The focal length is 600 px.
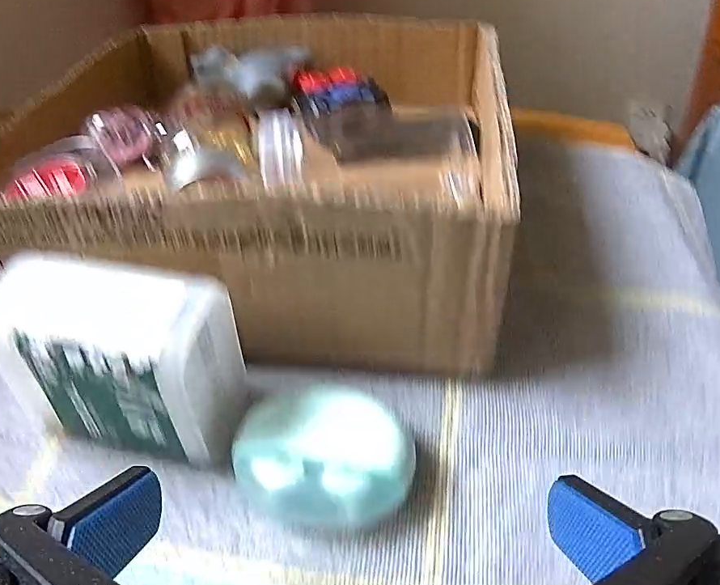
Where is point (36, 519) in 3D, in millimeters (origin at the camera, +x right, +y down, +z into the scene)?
(-57, 39, 89)

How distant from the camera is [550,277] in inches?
11.21

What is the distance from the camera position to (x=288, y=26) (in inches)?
15.23

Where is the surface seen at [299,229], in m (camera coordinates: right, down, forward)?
(-0.020, -0.021, 0.194)

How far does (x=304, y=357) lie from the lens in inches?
9.18

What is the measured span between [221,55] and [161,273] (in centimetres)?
22.9

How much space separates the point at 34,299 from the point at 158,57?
0.289 metres

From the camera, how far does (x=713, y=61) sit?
2.672 feet

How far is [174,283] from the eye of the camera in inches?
7.27

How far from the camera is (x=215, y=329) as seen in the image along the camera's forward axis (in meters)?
0.186

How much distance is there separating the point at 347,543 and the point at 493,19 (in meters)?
1.051

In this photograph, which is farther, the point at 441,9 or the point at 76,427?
the point at 441,9

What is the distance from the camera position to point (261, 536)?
0.183m

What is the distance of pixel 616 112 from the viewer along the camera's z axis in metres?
1.080

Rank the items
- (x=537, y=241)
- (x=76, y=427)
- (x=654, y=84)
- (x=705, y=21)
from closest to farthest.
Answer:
(x=76, y=427)
(x=537, y=241)
(x=705, y=21)
(x=654, y=84)

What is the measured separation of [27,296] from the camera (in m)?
0.180

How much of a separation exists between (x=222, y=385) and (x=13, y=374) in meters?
0.079

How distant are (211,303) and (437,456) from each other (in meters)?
0.095

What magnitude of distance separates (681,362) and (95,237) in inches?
9.78

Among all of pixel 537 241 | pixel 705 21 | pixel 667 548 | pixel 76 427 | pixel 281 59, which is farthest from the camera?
pixel 705 21

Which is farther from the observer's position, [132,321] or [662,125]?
[662,125]

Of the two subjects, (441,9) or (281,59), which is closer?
(281,59)

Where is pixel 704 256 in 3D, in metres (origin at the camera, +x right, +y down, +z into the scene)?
(0.208, -0.025, 0.322)
